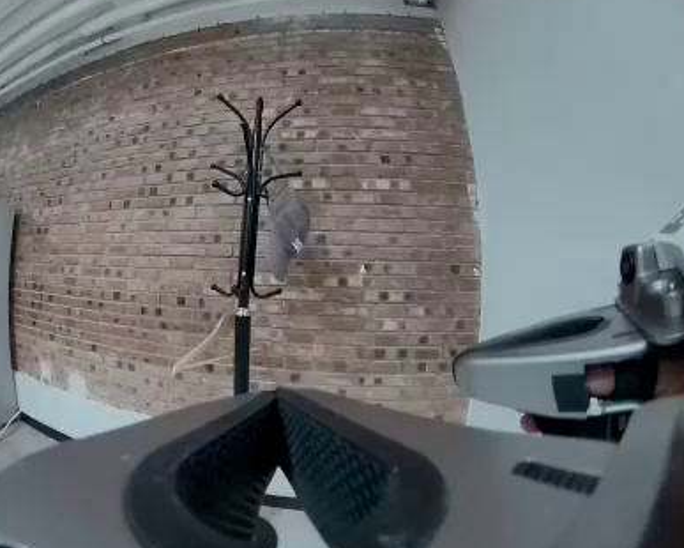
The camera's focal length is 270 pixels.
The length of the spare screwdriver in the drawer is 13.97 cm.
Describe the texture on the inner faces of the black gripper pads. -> They have a raised, bumpy grid-like texture.
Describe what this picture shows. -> A black coat rack with a grey cap and a hanger on it stands in front of a brick wall, seen past the jaws of a gripper, with another grey device at the right.
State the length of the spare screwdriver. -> 13.97 cm
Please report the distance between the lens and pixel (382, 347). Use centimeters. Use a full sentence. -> Relative to the camera, pixel (382, 347) sits at a depth of 117.9 centimeters.
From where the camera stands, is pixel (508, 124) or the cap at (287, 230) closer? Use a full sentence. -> Depth-wise, of pixel (508, 124) and the cap at (287, 230), the nearer is the cap at (287, 230).
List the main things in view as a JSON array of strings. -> ["coat rack", "cap", "hanger", "brick wall", "gripper", "handheld grey device"]
